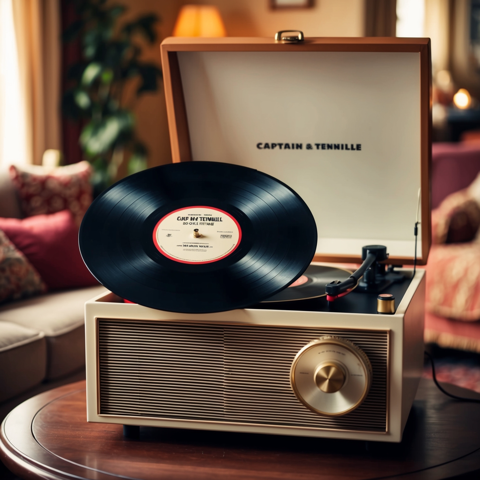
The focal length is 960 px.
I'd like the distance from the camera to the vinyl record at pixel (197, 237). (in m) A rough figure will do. 1.20 metres.
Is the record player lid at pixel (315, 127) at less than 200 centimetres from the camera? Yes.
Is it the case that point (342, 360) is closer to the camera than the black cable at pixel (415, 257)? Yes.
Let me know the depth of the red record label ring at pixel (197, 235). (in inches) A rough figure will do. 47 inches.
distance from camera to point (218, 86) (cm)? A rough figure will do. 143 centimetres.
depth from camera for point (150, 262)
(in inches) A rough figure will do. 46 inches.
